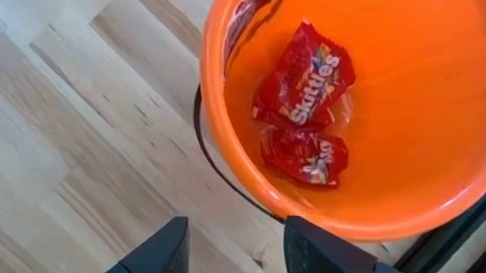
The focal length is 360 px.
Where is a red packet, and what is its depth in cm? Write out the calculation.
Pixel: (304, 152)
Edges: (262, 148), (347, 162)
Apparent size = √((347 - 262)² + (162 - 148)²) = 86 px
Physical size ≈ 6.5 cm
Depth = focal length · physical size / apparent size = 360 · 6.5 / 86 = 27.2 cm
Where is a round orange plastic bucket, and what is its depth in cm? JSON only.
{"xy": [430, 25], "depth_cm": 21.5}
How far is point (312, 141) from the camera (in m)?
0.287
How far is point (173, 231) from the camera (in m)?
0.093
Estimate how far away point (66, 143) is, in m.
0.296
